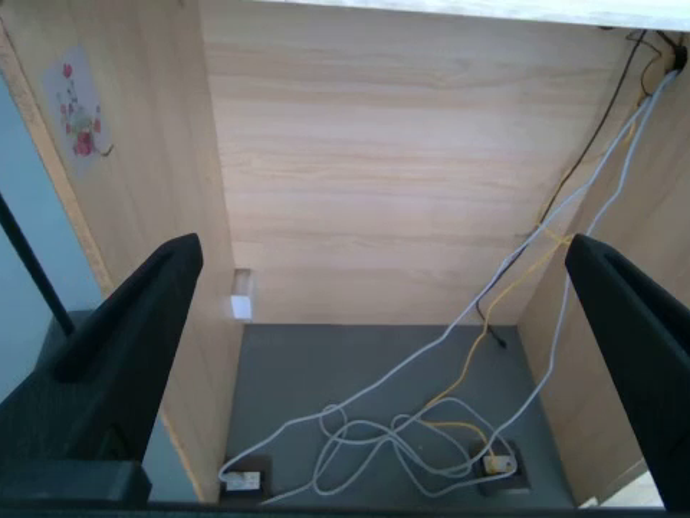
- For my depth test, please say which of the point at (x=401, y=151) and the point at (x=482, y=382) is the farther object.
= point at (x=482, y=382)
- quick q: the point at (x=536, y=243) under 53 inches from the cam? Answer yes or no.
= yes
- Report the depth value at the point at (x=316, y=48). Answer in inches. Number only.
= 29.5
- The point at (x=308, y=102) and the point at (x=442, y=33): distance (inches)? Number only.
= 9.2
